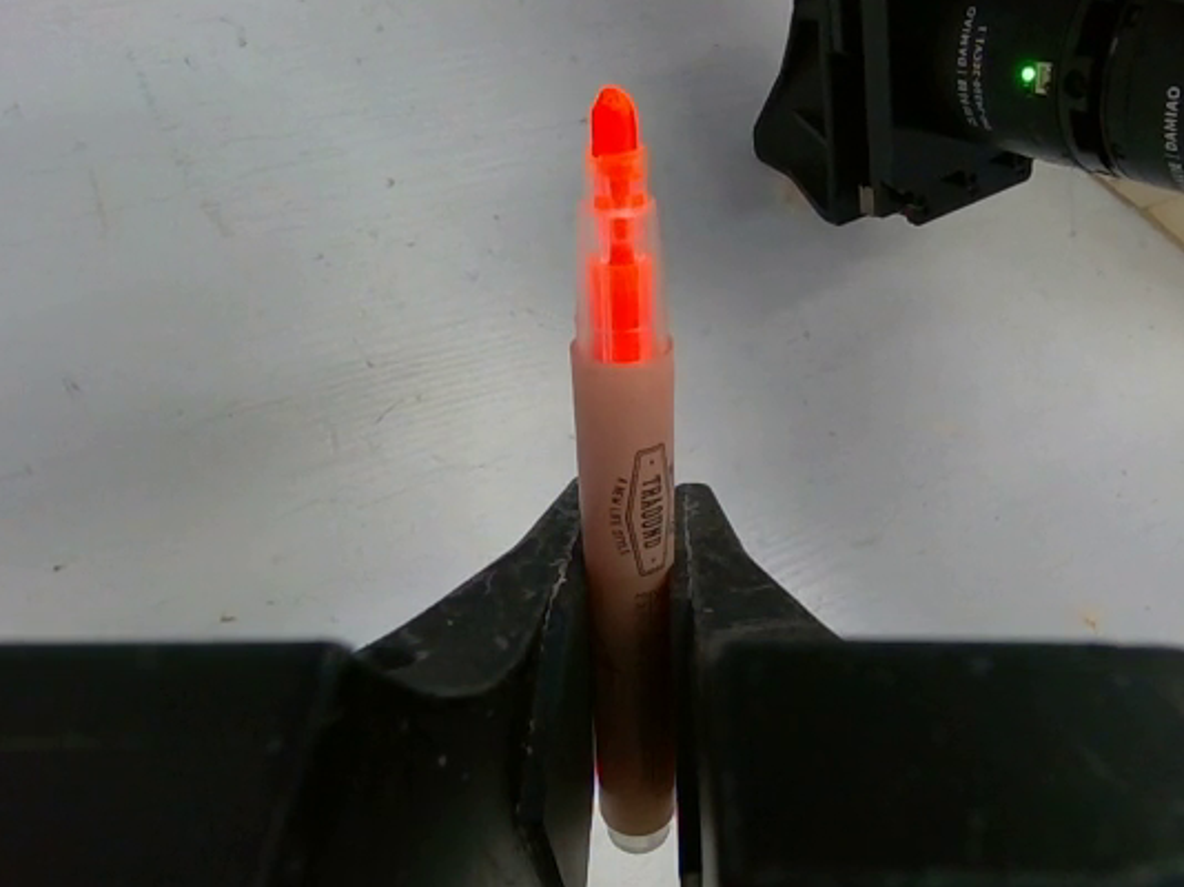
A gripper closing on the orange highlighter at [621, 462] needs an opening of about 1.1 centimetres.
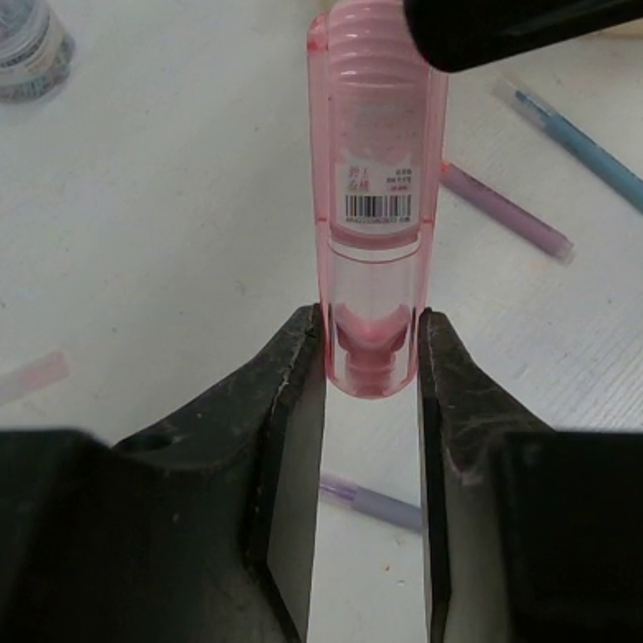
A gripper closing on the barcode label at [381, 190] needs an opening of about 1.6 centimetres.
